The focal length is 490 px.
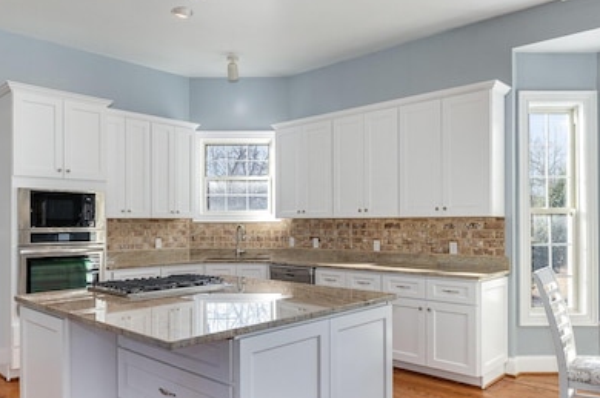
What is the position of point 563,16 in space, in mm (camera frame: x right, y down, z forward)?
(1999, -1388, 4065)

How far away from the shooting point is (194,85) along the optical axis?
5.96 metres

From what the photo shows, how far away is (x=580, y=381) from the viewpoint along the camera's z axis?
9.16 ft

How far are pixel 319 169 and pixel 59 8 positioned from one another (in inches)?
111

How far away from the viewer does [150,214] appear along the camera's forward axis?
16.7 ft

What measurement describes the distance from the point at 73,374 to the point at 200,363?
710 millimetres

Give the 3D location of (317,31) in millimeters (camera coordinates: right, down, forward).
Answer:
(146, -1521, 4636)

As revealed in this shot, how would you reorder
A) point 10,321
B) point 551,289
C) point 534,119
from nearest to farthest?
point 551,289, point 10,321, point 534,119

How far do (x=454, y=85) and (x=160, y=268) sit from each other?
3.29 metres

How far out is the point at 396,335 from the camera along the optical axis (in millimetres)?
4241

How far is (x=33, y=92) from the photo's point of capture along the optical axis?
3958mm

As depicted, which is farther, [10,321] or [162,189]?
[162,189]

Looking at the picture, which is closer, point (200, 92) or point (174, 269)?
point (174, 269)

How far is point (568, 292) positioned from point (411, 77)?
2399mm

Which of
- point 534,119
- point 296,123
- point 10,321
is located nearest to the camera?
point 10,321

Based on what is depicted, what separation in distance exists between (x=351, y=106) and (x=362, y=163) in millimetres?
832

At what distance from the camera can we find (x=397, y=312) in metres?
4.26

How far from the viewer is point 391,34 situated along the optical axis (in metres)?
4.77

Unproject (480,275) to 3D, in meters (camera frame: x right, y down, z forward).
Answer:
(1.37, 0.60, 3.88)

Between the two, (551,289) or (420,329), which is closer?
(551,289)

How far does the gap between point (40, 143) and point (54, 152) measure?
0.46 feet

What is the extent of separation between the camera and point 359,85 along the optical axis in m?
5.39

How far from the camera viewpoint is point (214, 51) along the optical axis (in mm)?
5061
